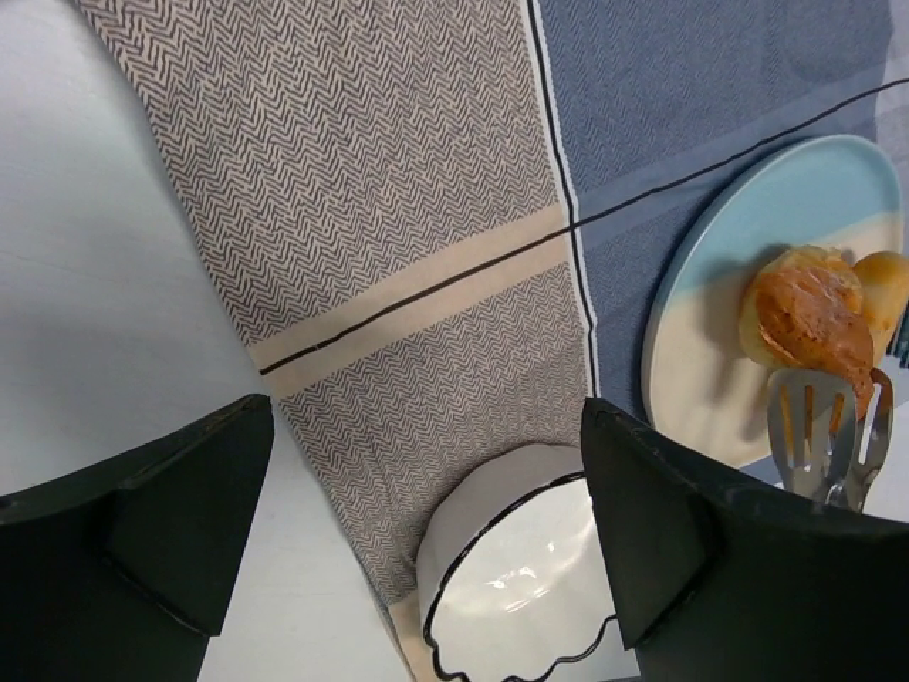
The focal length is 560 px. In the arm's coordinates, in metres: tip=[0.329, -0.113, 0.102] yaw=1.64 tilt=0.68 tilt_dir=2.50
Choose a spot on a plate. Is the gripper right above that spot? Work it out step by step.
Plate: at (828, 191)
Where the gripper would land: (334, 318)
Offset right in the image: about 0.283 m
Offset up in the image: about 0.035 m
Image right, in the arm's axes = (cos(yaw), sin(yaw)) = (cos(1.64), sin(1.64)) = (-0.069, 0.998)
Image up, in the arm's axes = (-sin(yaw), cos(yaw)) = (-0.998, -0.069)
Move = offset right * image right + offset up * image up = 0.283 * (-0.069, 0.998) + 0.035 * (-0.998, -0.069) = (-0.054, 0.280) m
New position = tip + move = (0.329, -0.113) + (-0.054, 0.280) = (0.275, 0.167) m
Distance to move = sqrt((-0.054)^2 + 0.280^2) = 0.285 m
Lined up (within 0.02 m)? 0.285 >= 0.02, so no
